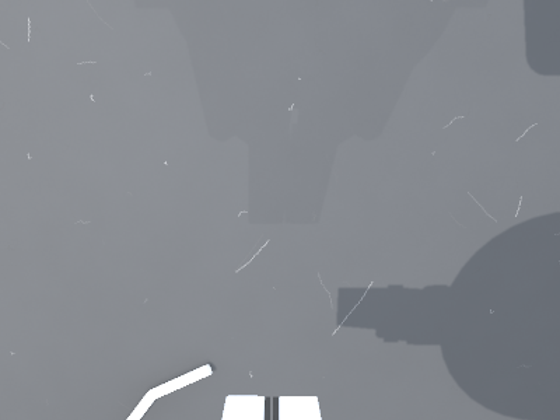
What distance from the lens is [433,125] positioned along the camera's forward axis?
7.55 inches

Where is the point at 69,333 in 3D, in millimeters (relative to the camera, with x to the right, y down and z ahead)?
(-77, 46, 214)

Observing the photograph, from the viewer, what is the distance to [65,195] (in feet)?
0.645

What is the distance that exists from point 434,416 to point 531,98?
0.125 metres

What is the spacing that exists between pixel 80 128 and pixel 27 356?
0.090m

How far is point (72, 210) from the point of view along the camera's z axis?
19.8 centimetres

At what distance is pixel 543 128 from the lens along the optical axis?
193 millimetres

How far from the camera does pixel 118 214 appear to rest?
19.9 centimetres

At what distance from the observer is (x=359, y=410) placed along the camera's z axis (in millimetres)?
227

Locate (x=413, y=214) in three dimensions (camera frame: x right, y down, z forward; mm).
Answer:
(46, 2, 202)

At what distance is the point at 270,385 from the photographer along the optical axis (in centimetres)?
22.3

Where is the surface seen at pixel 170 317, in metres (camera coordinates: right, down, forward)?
(-0.040, 0.039, 0.212)

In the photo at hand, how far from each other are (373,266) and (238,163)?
0.061 m

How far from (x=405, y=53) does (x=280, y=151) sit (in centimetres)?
5.1

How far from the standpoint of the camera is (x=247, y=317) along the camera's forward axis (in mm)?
213

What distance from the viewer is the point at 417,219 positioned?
0.663 ft

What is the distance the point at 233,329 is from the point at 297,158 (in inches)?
2.69
